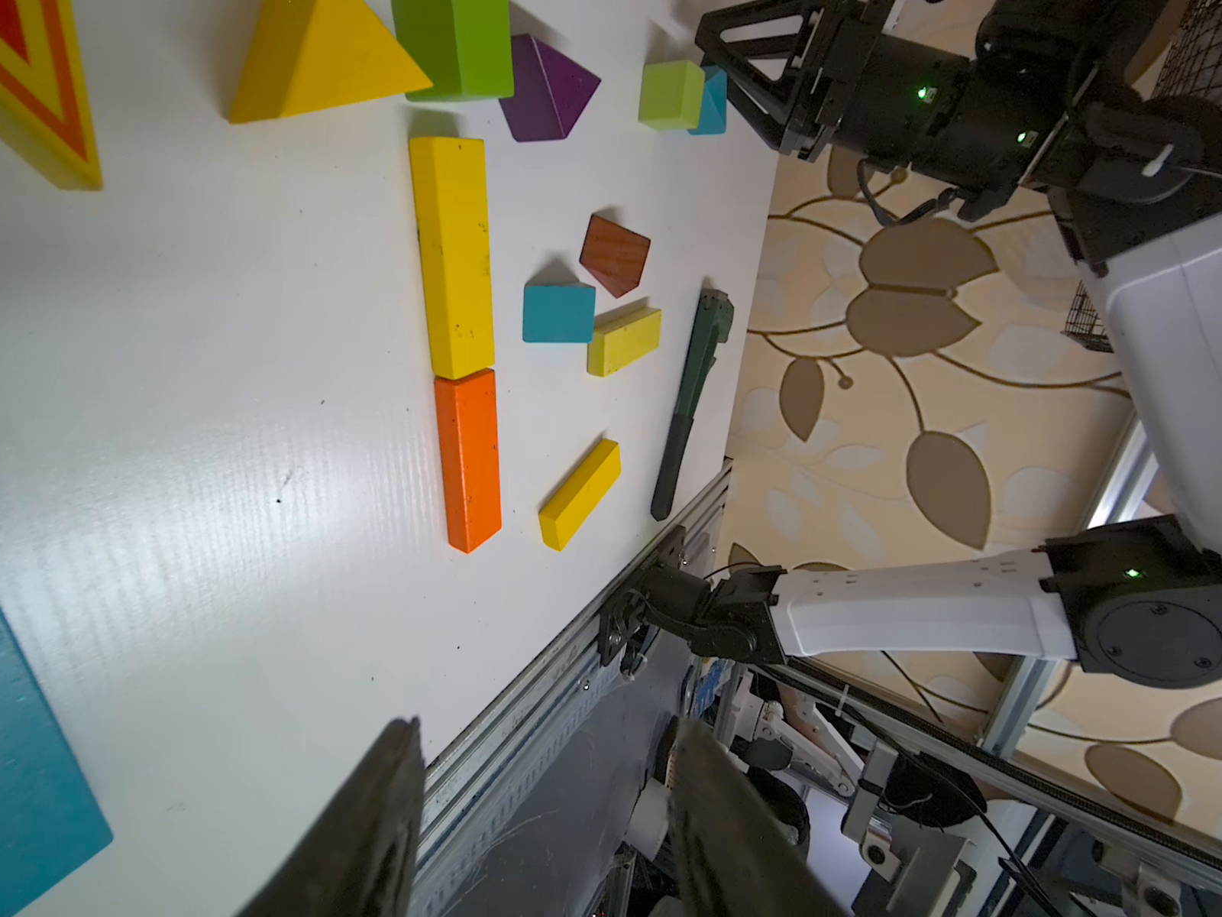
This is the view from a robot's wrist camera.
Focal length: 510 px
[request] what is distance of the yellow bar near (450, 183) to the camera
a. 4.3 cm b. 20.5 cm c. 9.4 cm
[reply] b
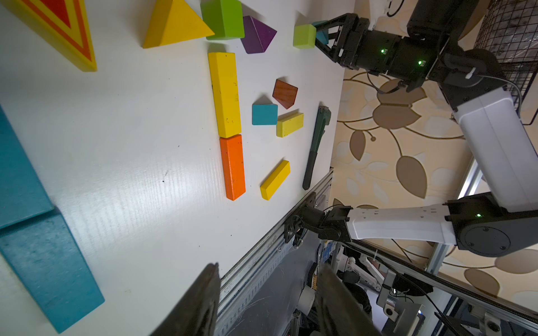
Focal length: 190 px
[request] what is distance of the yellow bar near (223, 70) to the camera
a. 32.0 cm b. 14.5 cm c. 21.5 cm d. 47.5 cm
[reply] c
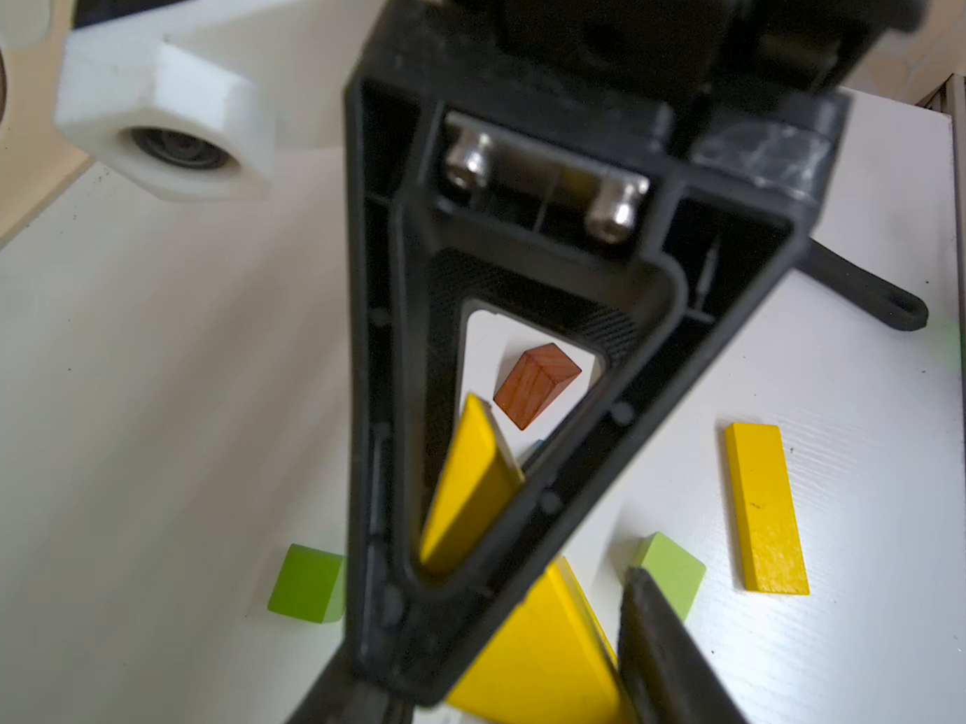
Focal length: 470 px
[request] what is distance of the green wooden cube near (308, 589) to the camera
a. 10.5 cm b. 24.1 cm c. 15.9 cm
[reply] b
